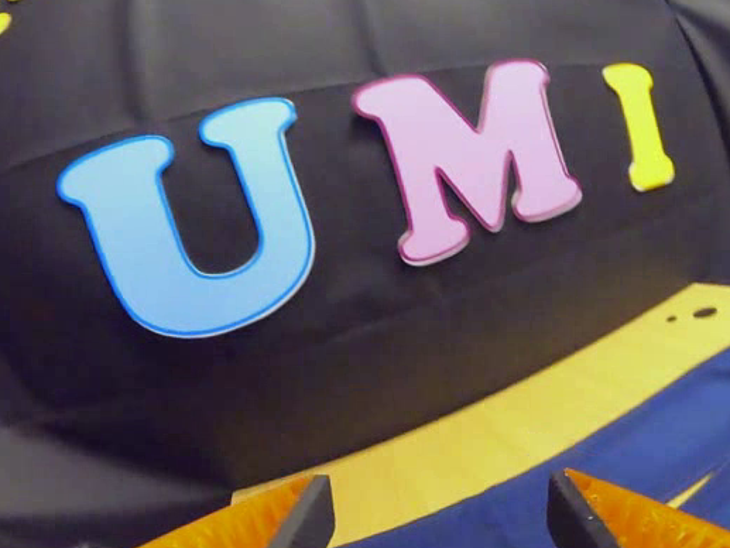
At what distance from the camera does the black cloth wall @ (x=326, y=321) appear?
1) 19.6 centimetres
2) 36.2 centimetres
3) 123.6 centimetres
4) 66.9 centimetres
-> 4
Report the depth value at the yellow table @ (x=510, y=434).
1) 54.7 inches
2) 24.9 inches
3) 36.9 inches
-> 2
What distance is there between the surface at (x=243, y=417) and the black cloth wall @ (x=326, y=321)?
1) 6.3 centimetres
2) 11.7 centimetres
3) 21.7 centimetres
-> 3
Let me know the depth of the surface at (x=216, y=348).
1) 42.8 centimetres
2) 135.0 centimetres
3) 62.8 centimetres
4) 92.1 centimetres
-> 3
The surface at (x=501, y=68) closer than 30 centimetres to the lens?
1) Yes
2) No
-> 2
